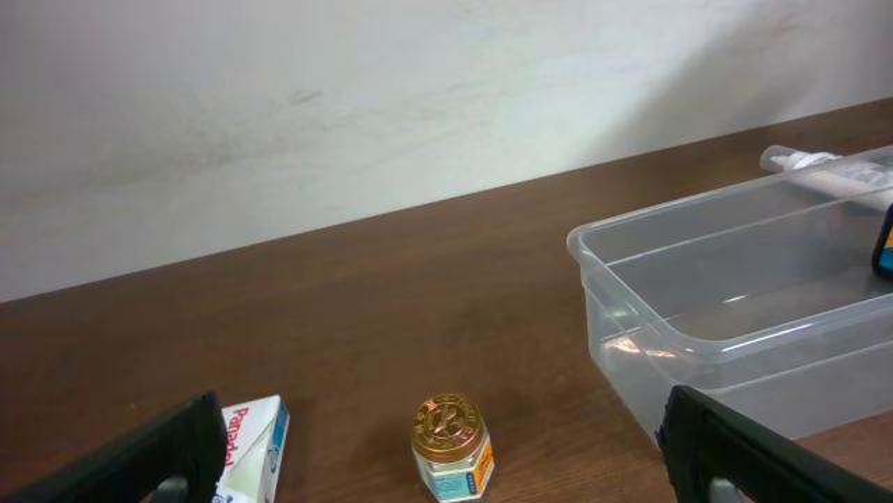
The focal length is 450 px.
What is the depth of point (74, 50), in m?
0.485
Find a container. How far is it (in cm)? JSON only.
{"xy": [451, 435], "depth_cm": 23.6}
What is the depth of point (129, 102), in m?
0.516
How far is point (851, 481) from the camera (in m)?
0.058
